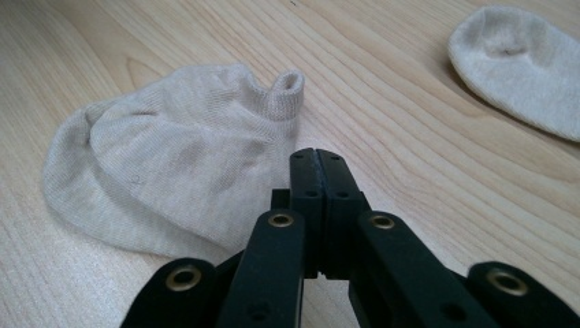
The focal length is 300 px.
Estimate the real-world distance between point 86,215 and point 52,100. (Unit: cm) Just the number.
Answer: 7.6
Which is farther away in this picture, point 73,226 or point 361,197?
Answer: point 73,226
Identify the one closer to the camera: point 144,234 or point 449,119.
Answer: point 144,234
Camera distance of point 86,215? (Unit: cm) Just the number.
Answer: 10.0
